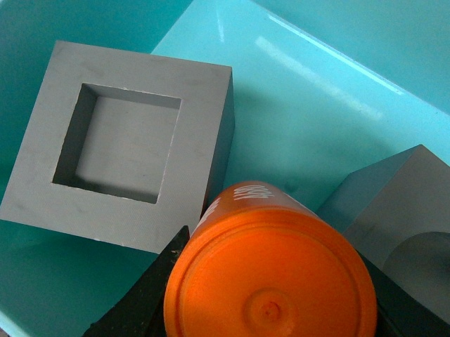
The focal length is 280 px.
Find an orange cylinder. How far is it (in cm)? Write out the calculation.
Pixel: (263, 269)
Edges: (178, 259), (360, 259)
Apparent size = 360 - 178 = 182 px
Physical size: about 4.0 cm
Distance = focal length * physical size / apparent size = 280 * 4.0 / 182 = 6.2 cm
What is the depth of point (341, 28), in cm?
19.4
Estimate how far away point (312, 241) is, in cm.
6.0
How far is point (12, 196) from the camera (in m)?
0.122
